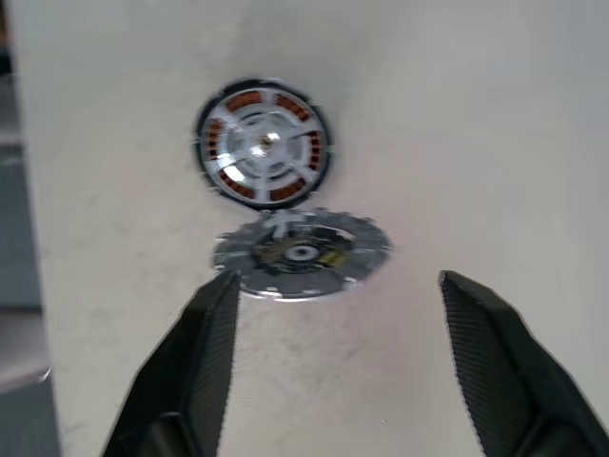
Query: Tell me: point [302, 160] or point [538, 391], which is nearer the camera?
Result: Point [538, 391]
Query: What distance is point [481, 343] from the camera at?
Result: About 8.2cm
Query: Estimate the distance between the camera and point [490, 387].
Result: About 7.6cm
Query: how far away is point [302, 160] from point [490, 387]
Result: About 19.0cm
